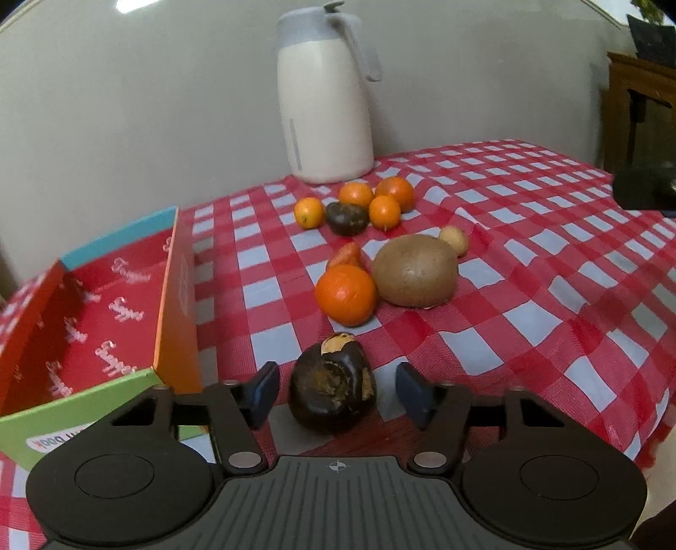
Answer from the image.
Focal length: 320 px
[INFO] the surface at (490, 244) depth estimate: 24.6 centimeters
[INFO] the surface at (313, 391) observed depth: 14.4 centimeters
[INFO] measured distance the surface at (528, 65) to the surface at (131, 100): 86.8 centimeters
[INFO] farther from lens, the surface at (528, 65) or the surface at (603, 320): the surface at (528, 65)
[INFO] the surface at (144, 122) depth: 39.1 centimeters
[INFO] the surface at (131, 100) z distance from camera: 36.1 centimeters
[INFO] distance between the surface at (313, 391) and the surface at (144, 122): 50.8 centimeters
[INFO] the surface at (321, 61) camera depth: 32.4 centimeters
